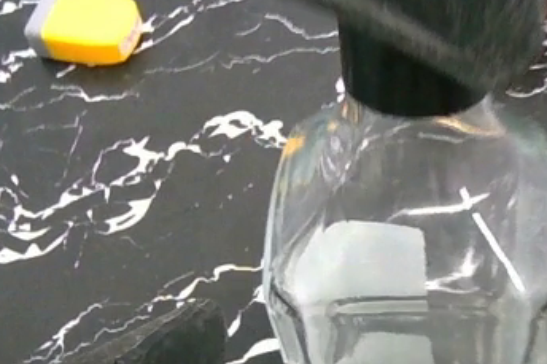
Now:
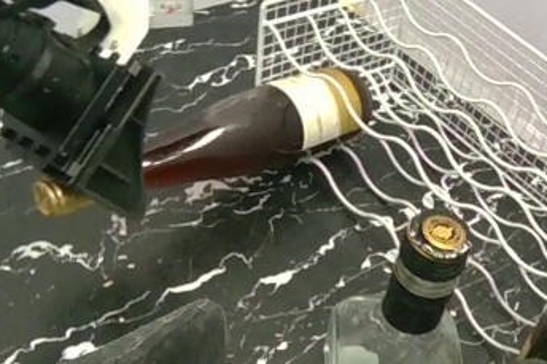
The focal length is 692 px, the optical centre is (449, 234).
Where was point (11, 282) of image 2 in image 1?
[199, 170]
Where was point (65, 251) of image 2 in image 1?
[272, 132]
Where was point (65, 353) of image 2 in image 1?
[259, 293]
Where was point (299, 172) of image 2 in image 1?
out of view
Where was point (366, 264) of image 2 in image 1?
out of view
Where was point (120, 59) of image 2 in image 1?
out of view
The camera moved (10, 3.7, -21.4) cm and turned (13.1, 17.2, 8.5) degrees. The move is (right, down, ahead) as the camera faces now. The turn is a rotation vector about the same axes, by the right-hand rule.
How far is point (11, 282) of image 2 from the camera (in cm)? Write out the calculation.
In image 1: (199, 170)
Lens distortion: small
With the camera's turn undone = (199, 170) rotated by (-13.1, -17.2, -8.5) degrees = (-75, 395)
Shift in y = 395 - 282 = 113 px
Pixels from centre = 395 - 234 = 161 px
Depth = (focal length * move down - pixels from centre * move ahead) / shift = (692 * 3.7 - 161 * (-21.4)) / 113 = (2560.4 - (-3445.4)) / 113 = 6005.8 / 113 = 53.1 cm
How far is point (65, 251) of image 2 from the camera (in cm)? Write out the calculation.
In image 1: (272, 132)
Lens distortion: small
With the camera's turn undone = (272, 132) rotated by (-13.1, -17.2, -8.5) degrees = (22, 337)
Shift in y = 337 - 251 = 86 px
Pixels from centre = 337 - 234 = 103 px
Depth = (focal length * move down - pixels from centre * move ahead) / shift = (692 * 3.7 - 103 * (-21.4)) / 86 = (2560.4 - (-2204.2)) / 86 = 4764.6 / 86 = 55.4 cm
